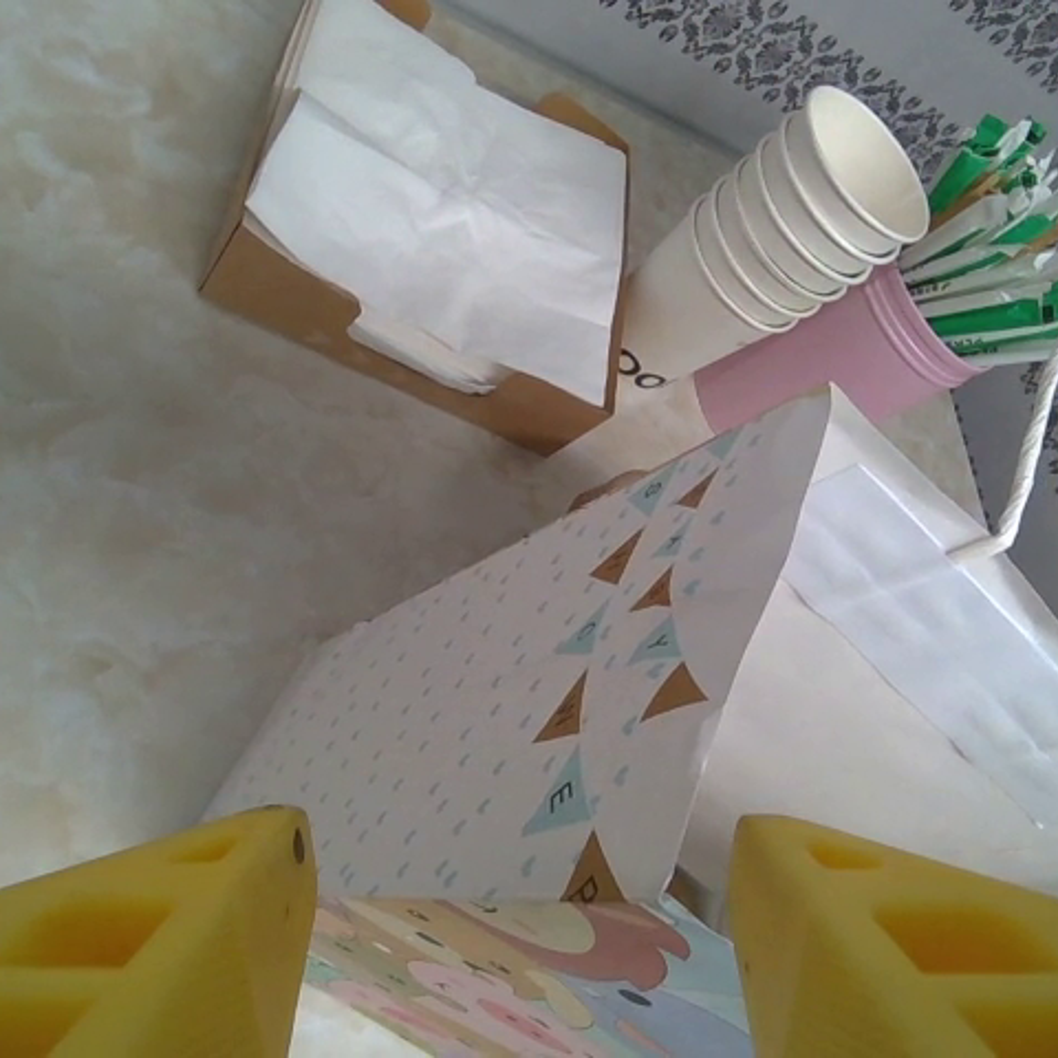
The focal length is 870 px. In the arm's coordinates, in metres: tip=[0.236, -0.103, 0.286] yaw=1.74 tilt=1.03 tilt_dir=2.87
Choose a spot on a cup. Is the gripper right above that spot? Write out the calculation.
Cup: at (851, 164)
Spot straight below the gripper: (57, 904)
Offset right in the image ≈ 0.254 m
Offset up in the image ≈ 0.340 m
Image right, in the arm's axes = (cos(yaw), sin(yaw)) = (cos(1.74), sin(1.74)) = (-0.168, 0.986)
Image up, in the arm's axes = (-sin(yaw), cos(yaw)) = (-0.986, -0.168)
Move = offset right × image right + offset up × image up = 0.254 × (-0.168, 0.986) + 0.340 × (-0.986, -0.168) = (-0.378, 0.193) m
Target = tip + move = (0.236, -0.103) + (-0.378, 0.193) = (-0.142, 0.090) m
Length of the move = √((-0.378)² + 0.193²) = 0.424 m
Lined up (within 0.02 m)? 0.424 ≥ 0.02, so no
